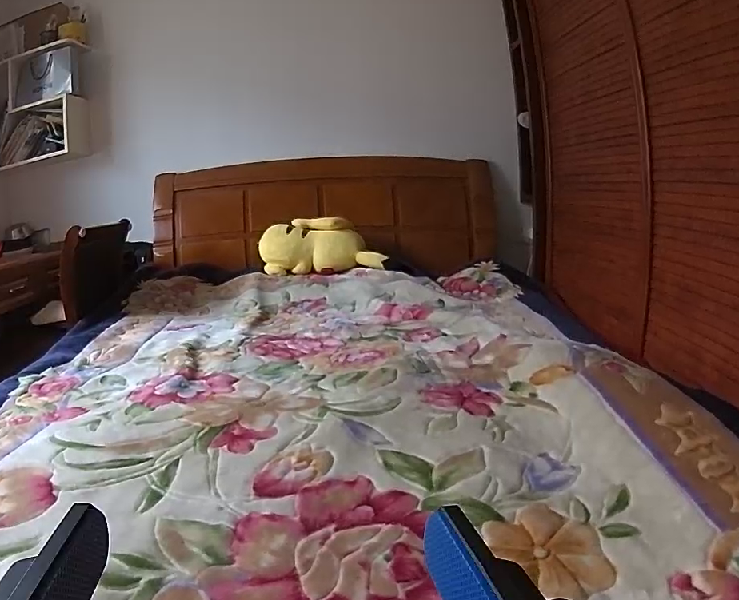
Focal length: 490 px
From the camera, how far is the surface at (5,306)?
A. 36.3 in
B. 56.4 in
B
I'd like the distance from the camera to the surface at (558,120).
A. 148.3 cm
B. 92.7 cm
A
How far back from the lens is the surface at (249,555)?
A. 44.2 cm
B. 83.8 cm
A
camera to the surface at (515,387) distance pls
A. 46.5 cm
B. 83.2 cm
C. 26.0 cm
B
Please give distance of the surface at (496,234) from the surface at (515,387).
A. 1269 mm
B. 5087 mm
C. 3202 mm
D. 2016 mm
A
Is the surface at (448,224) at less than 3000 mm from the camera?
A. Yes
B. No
A
